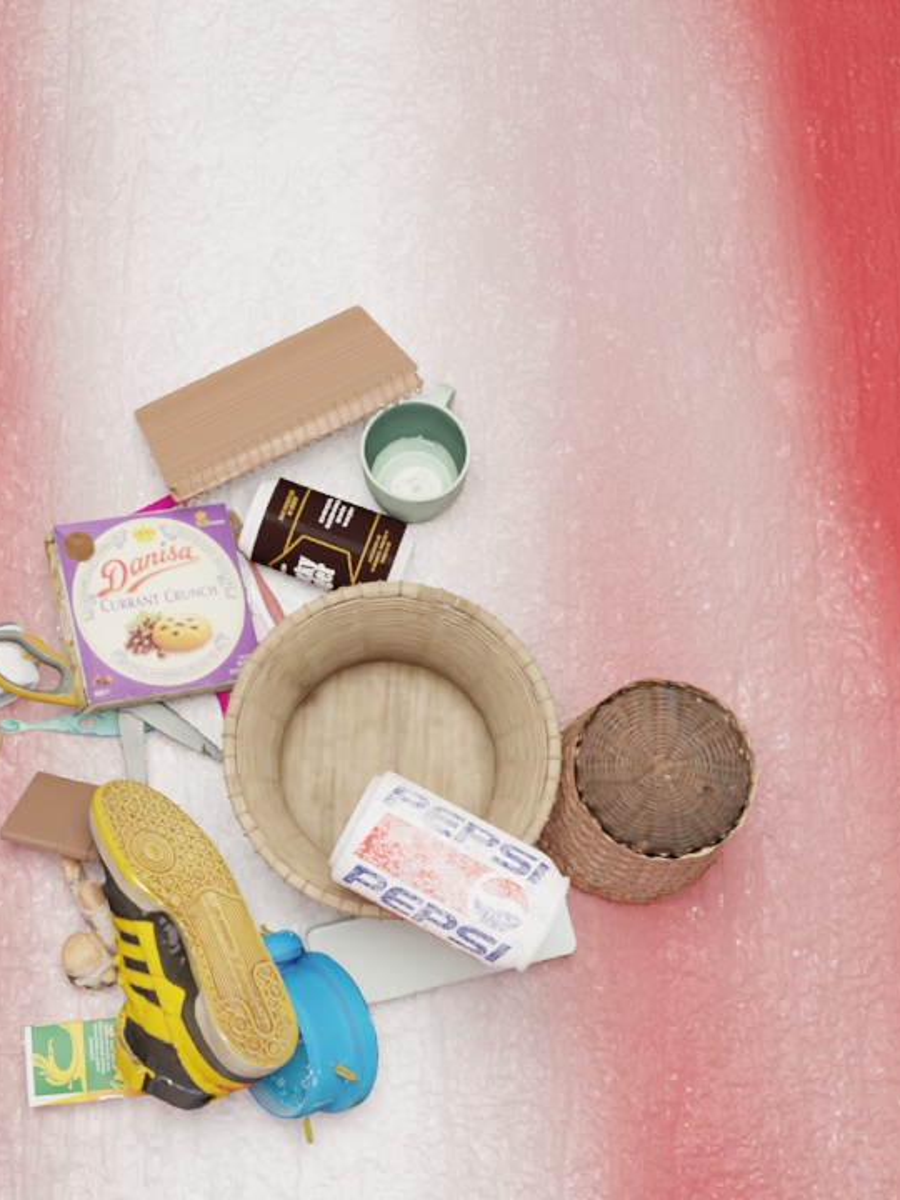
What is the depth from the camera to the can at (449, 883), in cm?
95.8
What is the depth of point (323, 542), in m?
1.178
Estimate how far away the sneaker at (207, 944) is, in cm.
110.7
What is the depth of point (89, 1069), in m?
1.141
